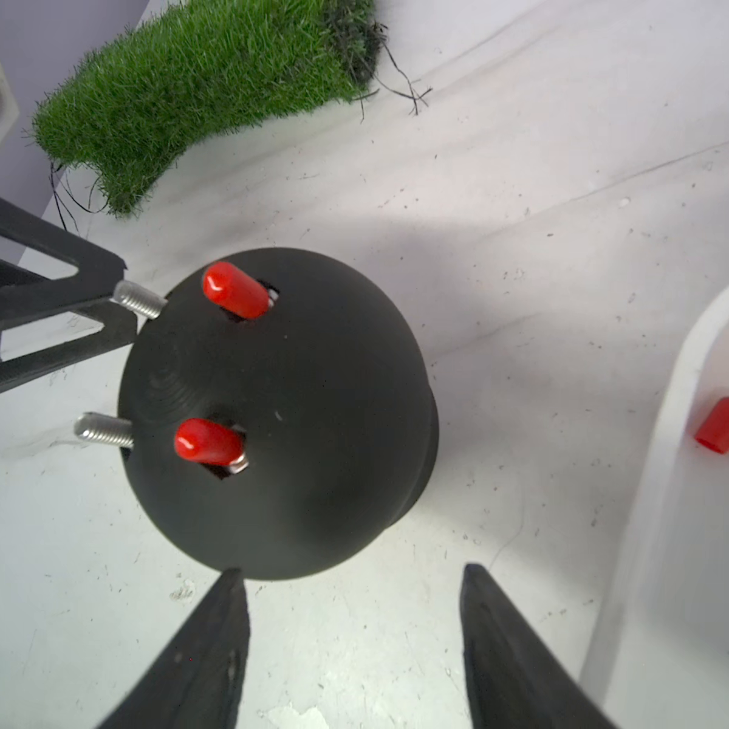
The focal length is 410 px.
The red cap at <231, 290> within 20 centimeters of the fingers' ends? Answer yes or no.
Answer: yes
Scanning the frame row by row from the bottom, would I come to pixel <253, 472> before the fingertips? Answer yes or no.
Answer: no
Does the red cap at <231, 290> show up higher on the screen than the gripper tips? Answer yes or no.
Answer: yes
